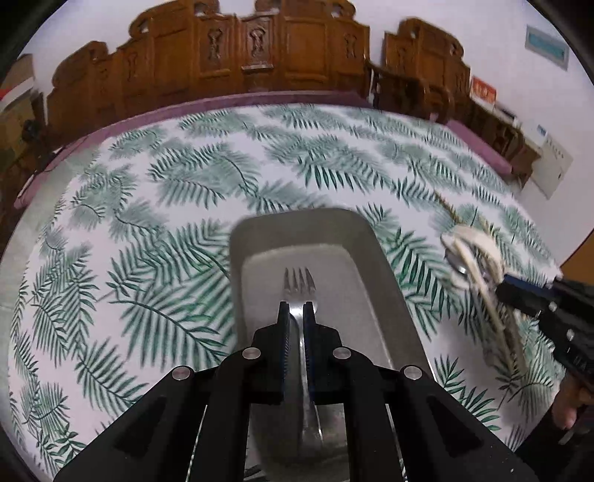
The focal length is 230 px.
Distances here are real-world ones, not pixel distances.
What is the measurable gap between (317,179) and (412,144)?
0.305 m

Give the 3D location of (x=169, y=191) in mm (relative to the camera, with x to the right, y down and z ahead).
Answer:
(-187, -90, 292)

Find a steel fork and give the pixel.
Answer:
(299, 287)

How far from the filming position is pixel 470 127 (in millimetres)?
1035

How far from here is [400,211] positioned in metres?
0.290

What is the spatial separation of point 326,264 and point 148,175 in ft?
1.084

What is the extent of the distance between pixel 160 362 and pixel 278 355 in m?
0.150

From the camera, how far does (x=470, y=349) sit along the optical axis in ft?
0.581

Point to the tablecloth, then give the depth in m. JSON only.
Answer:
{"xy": [185, 193], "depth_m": 0.289}

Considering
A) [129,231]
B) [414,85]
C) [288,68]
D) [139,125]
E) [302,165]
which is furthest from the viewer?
[288,68]

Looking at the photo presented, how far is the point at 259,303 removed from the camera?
0.662 feet

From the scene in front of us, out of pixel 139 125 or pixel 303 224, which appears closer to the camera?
pixel 303 224

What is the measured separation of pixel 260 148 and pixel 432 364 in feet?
1.297

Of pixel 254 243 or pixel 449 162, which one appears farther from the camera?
pixel 449 162

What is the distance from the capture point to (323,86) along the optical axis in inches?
38.12

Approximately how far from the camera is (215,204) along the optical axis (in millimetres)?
276

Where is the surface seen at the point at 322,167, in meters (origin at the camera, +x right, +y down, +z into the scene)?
(0.041, -0.133, 0.338)

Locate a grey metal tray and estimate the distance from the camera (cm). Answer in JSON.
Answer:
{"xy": [382, 267], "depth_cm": 18.3}

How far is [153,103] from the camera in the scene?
0.855 metres

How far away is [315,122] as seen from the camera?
0.451 m
